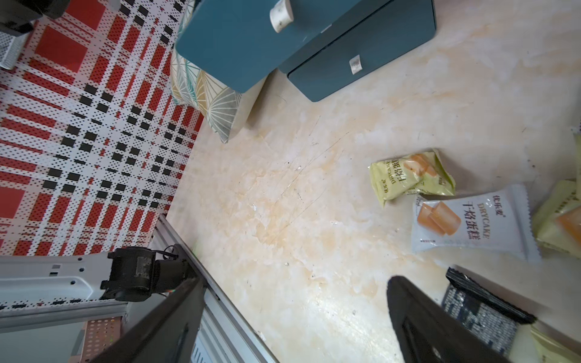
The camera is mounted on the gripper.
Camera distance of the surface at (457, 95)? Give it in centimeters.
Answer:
22.4
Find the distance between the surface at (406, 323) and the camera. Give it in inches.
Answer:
3.3
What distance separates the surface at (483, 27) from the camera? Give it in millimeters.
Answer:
226
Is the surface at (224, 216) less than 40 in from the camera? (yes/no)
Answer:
Yes.
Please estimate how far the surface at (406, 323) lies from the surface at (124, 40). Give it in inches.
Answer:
32.4
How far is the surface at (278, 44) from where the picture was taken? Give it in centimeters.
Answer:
17.3
